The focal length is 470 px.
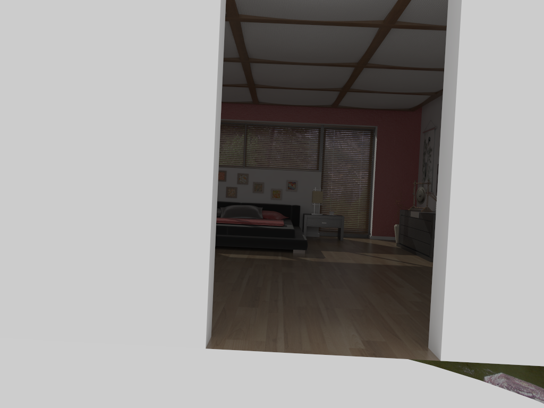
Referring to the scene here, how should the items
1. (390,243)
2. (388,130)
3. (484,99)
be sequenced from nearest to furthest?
(484,99) < (390,243) < (388,130)

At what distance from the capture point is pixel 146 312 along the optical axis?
2413 mm

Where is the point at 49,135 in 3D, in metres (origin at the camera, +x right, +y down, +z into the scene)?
(-1.13, -0.35, 2.39)

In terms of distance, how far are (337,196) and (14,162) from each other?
7.08 meters

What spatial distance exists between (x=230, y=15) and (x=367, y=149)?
5.23 metres

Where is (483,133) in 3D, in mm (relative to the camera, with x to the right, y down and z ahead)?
(1058, -355, 2360)

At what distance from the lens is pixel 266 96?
25.2 ft

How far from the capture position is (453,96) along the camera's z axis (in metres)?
2.39

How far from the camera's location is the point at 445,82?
2.52 m

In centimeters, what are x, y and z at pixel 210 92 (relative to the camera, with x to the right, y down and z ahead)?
(-31, -56, 238)

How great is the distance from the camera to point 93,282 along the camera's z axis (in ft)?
7.91

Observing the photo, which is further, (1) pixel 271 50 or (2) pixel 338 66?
(2) pixel 338 66

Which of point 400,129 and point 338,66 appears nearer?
point 338,66

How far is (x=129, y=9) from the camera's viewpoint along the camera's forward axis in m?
2.37

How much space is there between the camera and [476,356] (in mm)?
2395

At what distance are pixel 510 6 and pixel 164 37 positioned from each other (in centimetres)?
173

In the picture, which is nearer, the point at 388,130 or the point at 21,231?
the point at 21,231

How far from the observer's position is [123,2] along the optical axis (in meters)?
2.37

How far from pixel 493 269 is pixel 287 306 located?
1475 millimetres

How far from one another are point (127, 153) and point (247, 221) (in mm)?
4438

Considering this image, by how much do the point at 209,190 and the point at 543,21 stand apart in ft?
6.12

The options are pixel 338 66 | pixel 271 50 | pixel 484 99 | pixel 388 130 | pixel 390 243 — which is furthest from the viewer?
pixel 388 130

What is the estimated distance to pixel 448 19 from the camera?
2.53m
